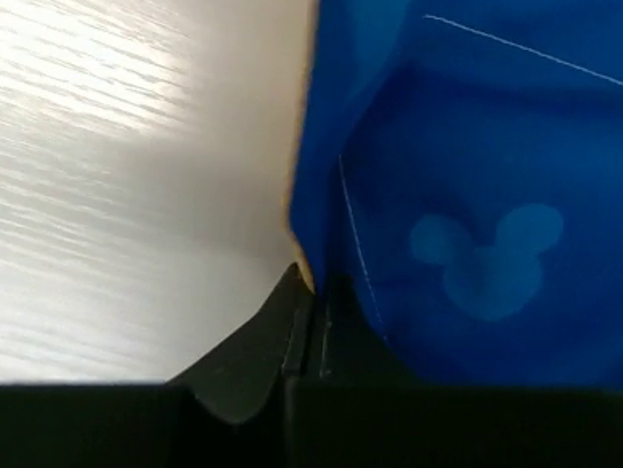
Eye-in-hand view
If I'm looking through this camera, how far away is the spot at (79, 436)? Answer in a sentence.
The camera is 33 millimeters from the spot at (79, 436).
In this picture, how far from the camera is the spot at (517, 332)? Tell me briefly.
Close to 167 millimeters.
What's the z-distance of the spot at (32, 364) from the camera? Answer in a sentence.
That's 156 millimeters.
From the viewpoint of this shot, is the spot at (342, 23) under 300 millimeters away?
yes
How far apart, point to point, are the spot at (342, 23) and the spot at (517, 332)? Tell me briefly.
Estimated: 92 millimeters.
